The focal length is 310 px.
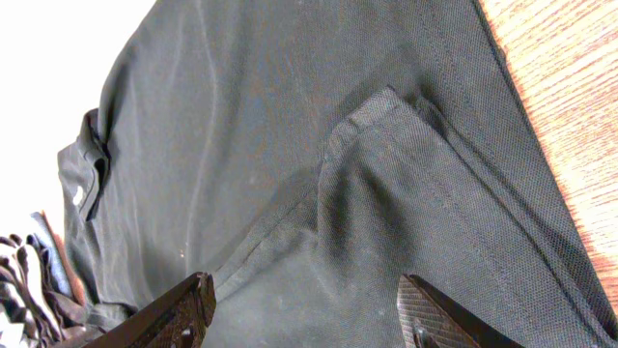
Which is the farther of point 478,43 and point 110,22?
point 110,22

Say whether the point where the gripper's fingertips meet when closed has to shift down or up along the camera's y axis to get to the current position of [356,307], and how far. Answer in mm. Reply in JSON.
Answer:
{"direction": "down", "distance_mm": 46}

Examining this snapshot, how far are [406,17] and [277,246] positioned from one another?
159 millimetres

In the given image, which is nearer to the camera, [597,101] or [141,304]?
[597,101]

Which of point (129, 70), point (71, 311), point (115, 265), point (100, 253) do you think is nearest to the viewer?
point (129, 70)

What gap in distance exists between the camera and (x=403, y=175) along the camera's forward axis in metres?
0.157

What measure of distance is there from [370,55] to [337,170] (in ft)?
0.208

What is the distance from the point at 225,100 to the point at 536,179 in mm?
191

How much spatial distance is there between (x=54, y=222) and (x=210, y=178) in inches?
19.64

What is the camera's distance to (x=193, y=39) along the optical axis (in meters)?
0.239

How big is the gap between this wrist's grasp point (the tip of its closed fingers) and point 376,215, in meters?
0.084

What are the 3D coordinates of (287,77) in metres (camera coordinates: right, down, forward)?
(-0.011, -0.058, 0.191)

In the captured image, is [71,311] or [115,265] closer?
[115,265]

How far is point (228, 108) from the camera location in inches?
8.98

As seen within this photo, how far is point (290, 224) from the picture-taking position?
20.9 cm

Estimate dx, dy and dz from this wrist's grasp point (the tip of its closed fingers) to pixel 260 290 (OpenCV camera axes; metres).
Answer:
(-0.035, 0.055, 0.144)

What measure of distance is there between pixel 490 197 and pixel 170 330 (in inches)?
5.10

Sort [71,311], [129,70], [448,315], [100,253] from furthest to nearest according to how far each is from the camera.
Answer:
[71,311]
[100,253]
[129,70]
[448,315]

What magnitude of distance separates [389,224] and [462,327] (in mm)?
105

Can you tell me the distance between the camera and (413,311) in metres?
0.086

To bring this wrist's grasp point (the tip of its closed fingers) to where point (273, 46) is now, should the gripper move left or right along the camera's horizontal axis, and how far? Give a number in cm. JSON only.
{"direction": "left", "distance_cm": 2.0}

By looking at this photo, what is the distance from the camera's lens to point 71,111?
0.422 metres

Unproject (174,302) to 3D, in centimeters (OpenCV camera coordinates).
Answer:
(-3.0, 2.9, 7.1)

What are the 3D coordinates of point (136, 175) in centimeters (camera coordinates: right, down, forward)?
(-18.1, 0.3, 33.4)

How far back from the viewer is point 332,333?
0.663 feet

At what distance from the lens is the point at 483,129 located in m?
0.132

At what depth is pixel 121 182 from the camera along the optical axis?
0.363 m
